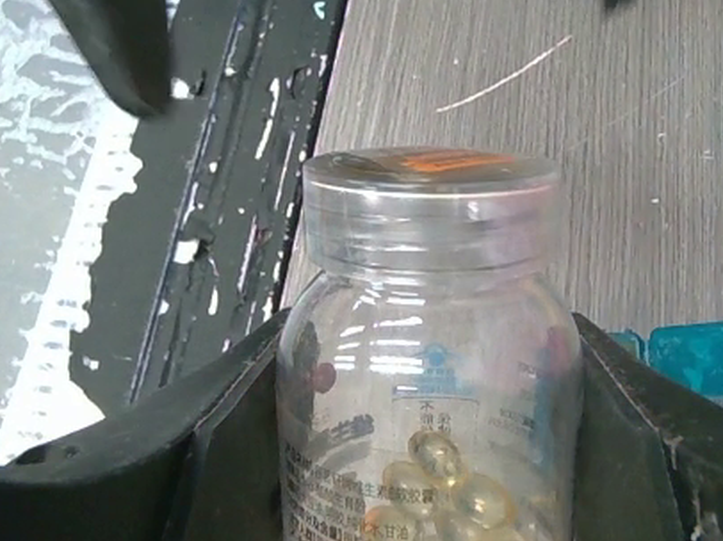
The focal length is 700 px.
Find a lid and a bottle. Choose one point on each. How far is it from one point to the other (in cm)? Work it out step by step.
Lid: at (417, 209), depth ≈ 9.0 cm
Bottle: at (428, 363), depth ≈ 9.3 cm
Gap in the image plane ≈ 2.0 cm
Depth gap = 9.3 − 9.0 = 0.3 cm
Total distance = √(gap in the image plane² + depth gap²) = √(2.0² + 0.3²) = 2.0 cm
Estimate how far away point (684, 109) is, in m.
0.34
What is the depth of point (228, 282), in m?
0.35
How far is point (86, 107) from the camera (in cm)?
40.0
